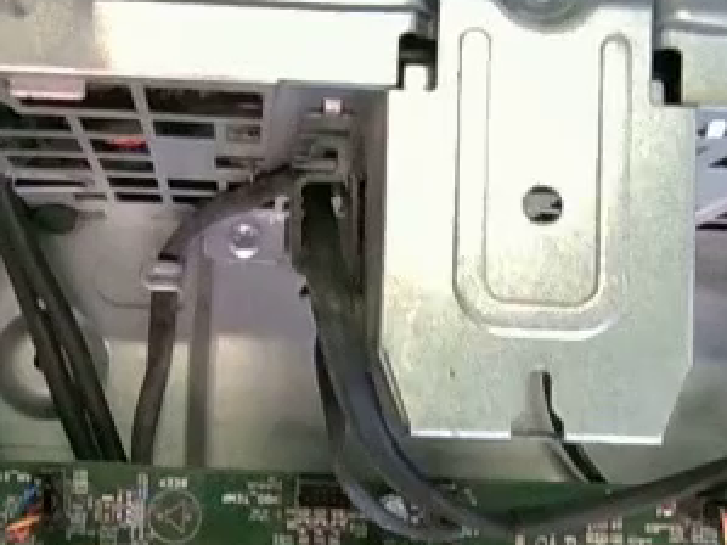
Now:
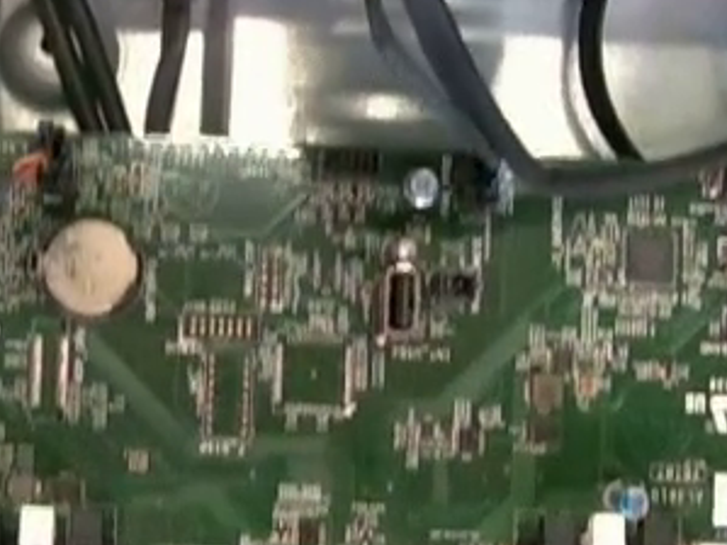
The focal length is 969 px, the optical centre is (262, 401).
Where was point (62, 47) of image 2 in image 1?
[53, 367]
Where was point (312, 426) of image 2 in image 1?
out of view
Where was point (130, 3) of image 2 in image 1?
[119, 312]
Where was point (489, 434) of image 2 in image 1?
out of view
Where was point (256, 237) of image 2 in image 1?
out of view
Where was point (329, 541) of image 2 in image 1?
out of view
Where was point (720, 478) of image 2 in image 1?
out of view
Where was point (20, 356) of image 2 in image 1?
out of view
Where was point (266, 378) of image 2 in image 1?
out of view
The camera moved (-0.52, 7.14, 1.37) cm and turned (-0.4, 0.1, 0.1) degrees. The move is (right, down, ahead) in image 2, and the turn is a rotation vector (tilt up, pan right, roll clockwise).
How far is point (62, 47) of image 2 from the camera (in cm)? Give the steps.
Same point in image 1: (53, 367)
Lens distortion: small
Without the rotation = (53, 367) rotated by (0.4, -0.1, -0.1) degrees = (51, 361)
Disparity in y = 361 - 47 = 314 px
Pixels from centre = 361 - 401 = -40 px
Depth = (focal length * move down - pixels from centre * move ahead) / disparity = (969 * 7.14 - (-40) * 1.37) / 314 = (6918.66 - (-54.8)) / 314 = 6973.46 / 314 = 22.2 cm
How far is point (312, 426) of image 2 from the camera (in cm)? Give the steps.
Same point in image 1: out of view, so can't triangulate
Estimated depth ~ 21.0 cm
